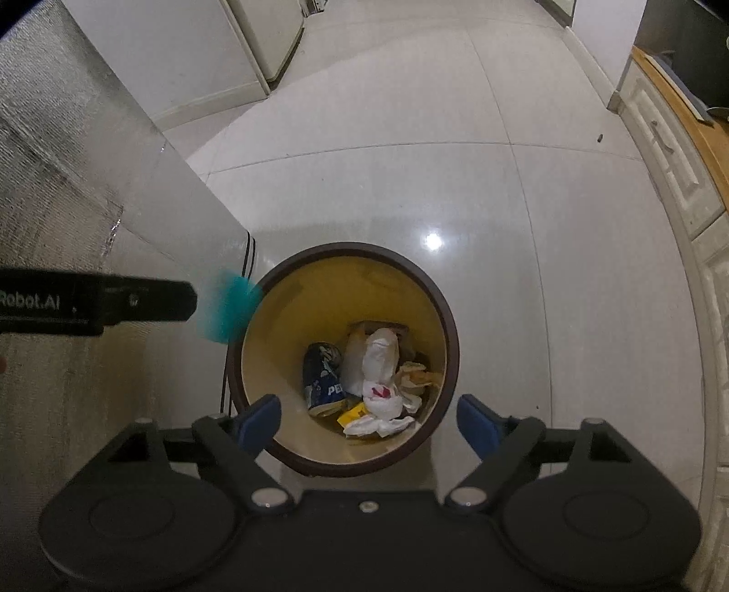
Measured end to end, the trash @ <325, 395> is approximately 0.108 m.
Measured from the camera, the brown-rimmed bin is 0.440 m away.
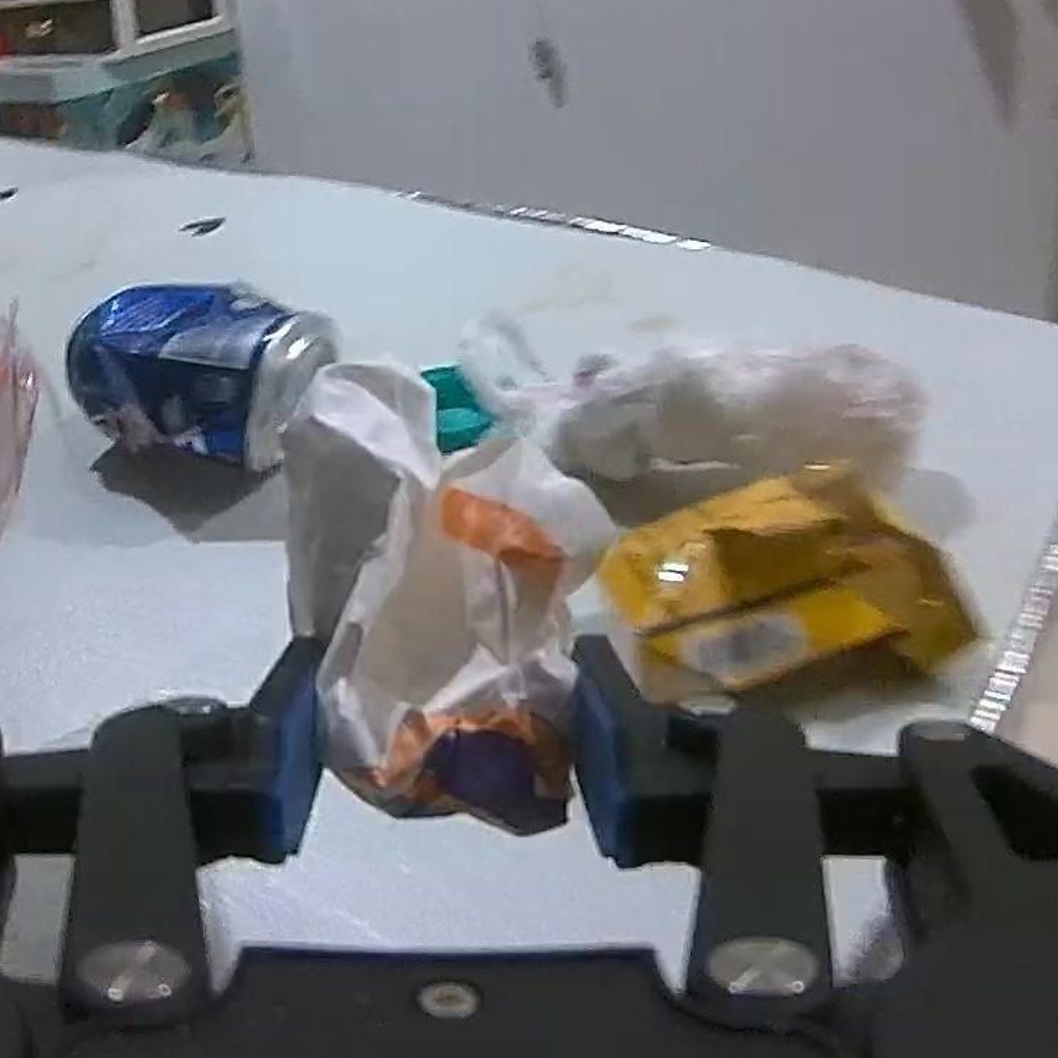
Measured from the camera, the yellow packet is 0.271 m away.
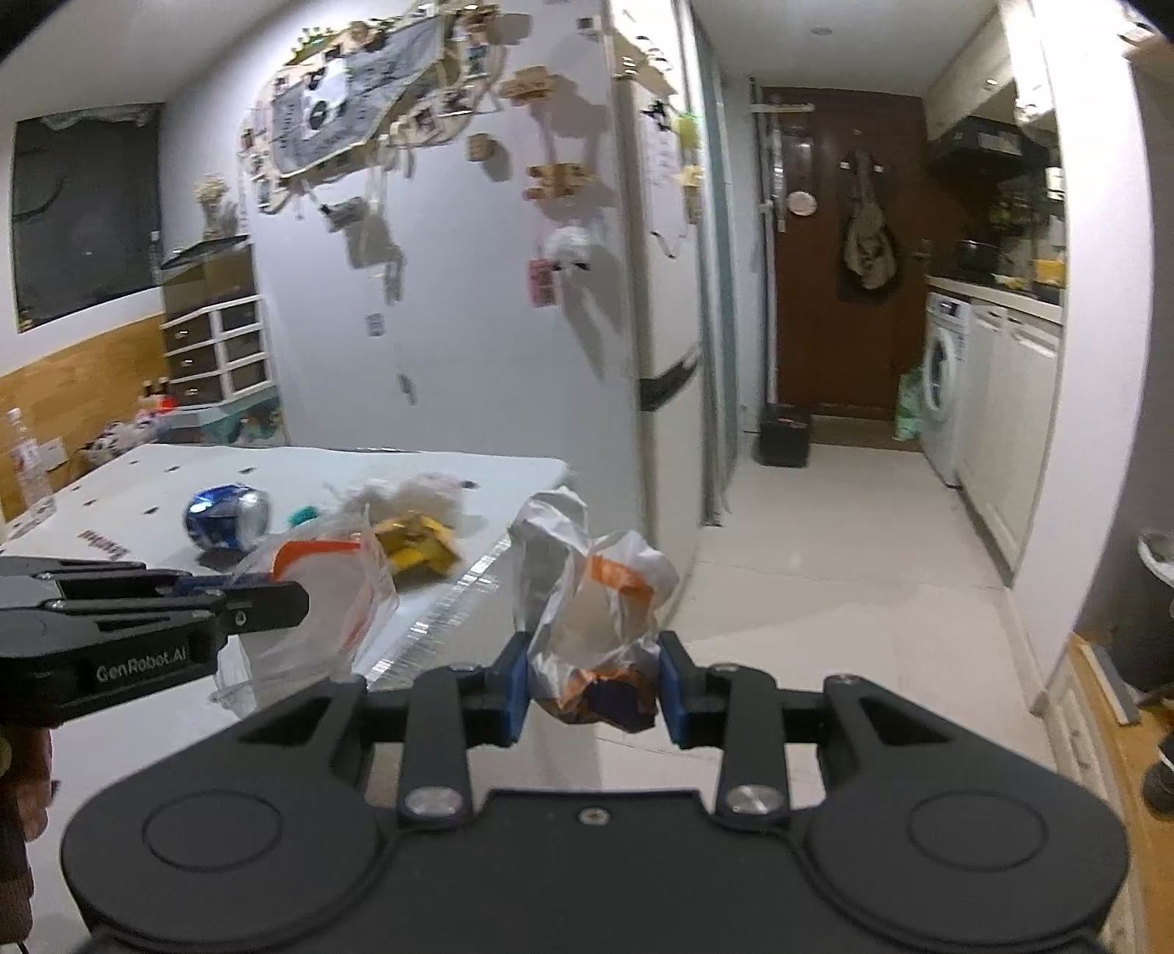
Measured from the camera, the white appliance @ <947, 316> is 1.975 m away.
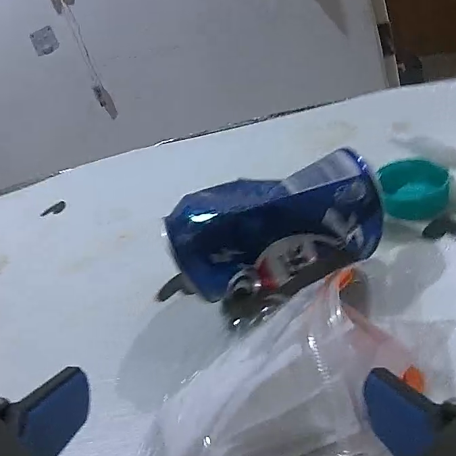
Measured from the camera, the dented blue can is 0.233 m away.
